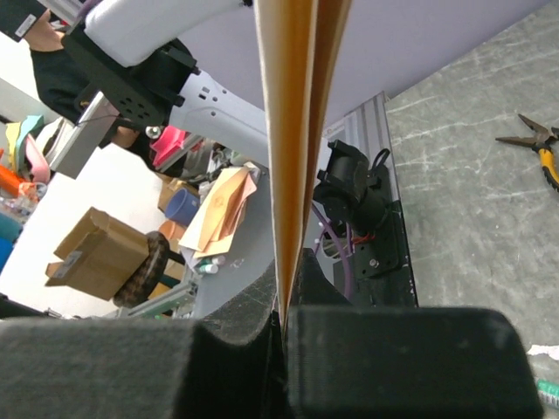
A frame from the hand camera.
I need to know which of pixel x=167, y=244 and pixel x=213, y=115 is farther from the camera. Use a full sentence. Answer: In this photo, of pixel x=167, y=244 and pixel x=213, y=115, the more distant one is pixel x=167, y=244.
I need to know which of pixel x=186, y=147 and pixel x=173, y=90 is farther from the camera. Use a full sentence. Answer: In this photo, of pixel x=186, y=147 and pixel x=173, y=90, the more distant one is pixel x=186, y=147.
I need to know which of pixel x=71, y=51 and pixel x=389, y=288 is farther from the camera. Use a full sentence. Answer: In this photo, of pixel x=71, y=51 and pixel x=389, y=288, the more distant one is pixel x=389, y=288.
How far back from the lens is pixel x=109, y=89 (millimetres)? Use a full sentence. Answer: The camera is separated from pixel x=109, y=89 by 425 mm.
what is distance between pixel x=167, y=244 and pixel x=389, y=288
Answer in millimetres. Use a full sentence. Answer: Going straight from pixel x=167, y=244 to pixel x=389, y=288 covers 1229 mm.
